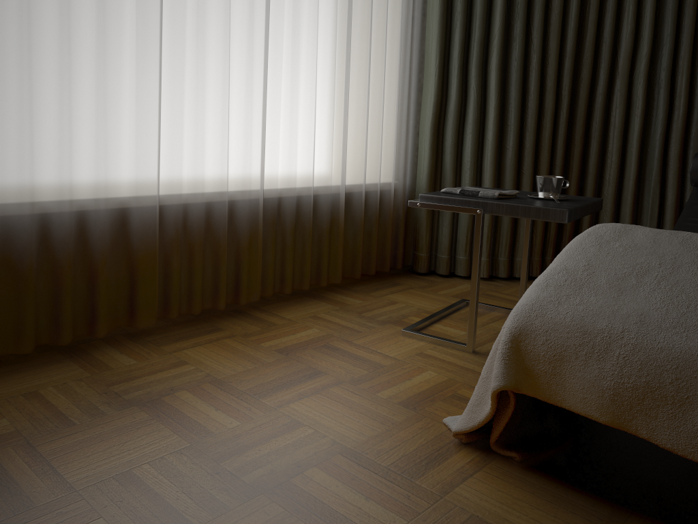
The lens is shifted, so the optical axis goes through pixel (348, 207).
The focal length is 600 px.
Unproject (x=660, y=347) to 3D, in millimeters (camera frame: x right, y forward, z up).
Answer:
(591, 1141, -265)

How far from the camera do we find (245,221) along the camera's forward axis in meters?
2.31

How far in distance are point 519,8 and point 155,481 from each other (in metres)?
2.58

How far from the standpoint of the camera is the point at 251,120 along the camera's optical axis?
227 cm

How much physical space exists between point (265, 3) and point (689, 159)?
2.25 m

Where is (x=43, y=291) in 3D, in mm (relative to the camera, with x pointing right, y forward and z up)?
(-928, 1832, -255)

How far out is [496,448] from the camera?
4.59 ft

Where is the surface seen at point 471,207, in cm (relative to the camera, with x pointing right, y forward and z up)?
(41, 202, 0)

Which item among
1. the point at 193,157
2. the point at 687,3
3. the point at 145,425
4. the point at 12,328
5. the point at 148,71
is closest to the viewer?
the point at 145,425

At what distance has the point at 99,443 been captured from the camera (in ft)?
4.50

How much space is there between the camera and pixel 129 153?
1.98 meters

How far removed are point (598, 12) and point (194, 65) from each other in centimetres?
211

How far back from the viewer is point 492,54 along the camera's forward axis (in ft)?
9.66

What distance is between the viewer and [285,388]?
170cm

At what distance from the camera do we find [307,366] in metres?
1.87

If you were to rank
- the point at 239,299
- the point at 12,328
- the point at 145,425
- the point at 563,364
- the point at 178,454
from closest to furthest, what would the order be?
1. the point at 563,364
2. the point at 178,454
3. the point at 145,425
4. the point at 12,328
5. the point at 239,299

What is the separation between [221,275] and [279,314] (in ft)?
0.94

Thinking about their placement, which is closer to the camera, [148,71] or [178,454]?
[178,454]

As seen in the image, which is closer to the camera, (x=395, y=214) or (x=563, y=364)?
(x=563, y=364)

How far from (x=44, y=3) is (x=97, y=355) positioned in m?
1.07

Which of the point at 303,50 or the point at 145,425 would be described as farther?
the point at 303,50

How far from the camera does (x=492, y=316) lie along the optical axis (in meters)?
2.47

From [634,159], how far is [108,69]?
8.24 ft
